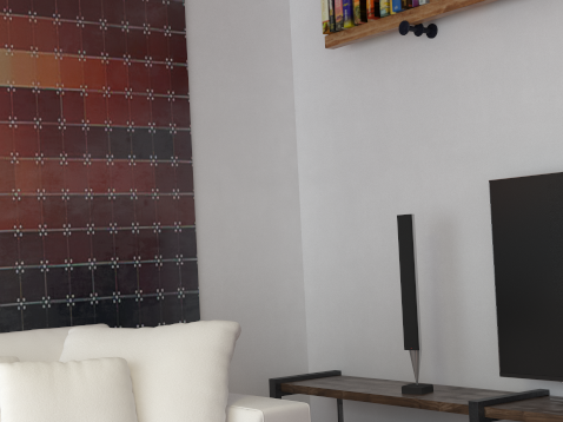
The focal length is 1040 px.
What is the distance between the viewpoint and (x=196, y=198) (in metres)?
4.61

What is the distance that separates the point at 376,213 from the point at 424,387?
2.82 ft

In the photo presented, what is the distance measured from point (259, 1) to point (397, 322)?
63.9 inches

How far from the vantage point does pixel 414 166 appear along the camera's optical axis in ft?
14.3

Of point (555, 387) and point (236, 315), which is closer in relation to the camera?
point (555, 387)

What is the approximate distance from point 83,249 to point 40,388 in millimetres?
1367

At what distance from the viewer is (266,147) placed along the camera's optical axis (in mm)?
4866

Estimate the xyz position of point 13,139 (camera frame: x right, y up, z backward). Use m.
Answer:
(-1.06, 0.28, -4.08)

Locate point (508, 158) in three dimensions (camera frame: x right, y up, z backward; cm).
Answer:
(85, 20, -398)

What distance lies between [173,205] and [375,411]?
49.4 inches

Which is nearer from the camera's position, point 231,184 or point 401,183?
point 401,183

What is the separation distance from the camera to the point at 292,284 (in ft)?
16.1

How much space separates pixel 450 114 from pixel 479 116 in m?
0.15

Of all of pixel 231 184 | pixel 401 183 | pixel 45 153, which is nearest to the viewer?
pixel 45 153

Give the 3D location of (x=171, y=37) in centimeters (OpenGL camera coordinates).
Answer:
(-48, 76, -457)

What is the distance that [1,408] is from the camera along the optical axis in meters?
2.90

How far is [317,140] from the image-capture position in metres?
4.86

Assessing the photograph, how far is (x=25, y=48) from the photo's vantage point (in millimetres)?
4135

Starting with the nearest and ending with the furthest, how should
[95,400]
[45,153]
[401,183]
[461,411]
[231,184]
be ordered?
1. [95,400]
2. [461,411]
3. [45,153]
4. [401,183]
5. [231,184]

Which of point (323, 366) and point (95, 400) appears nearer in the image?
point (95, 400)

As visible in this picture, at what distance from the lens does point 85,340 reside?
130 inches

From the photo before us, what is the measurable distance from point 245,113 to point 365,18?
0.75m

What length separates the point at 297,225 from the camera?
16.2ft
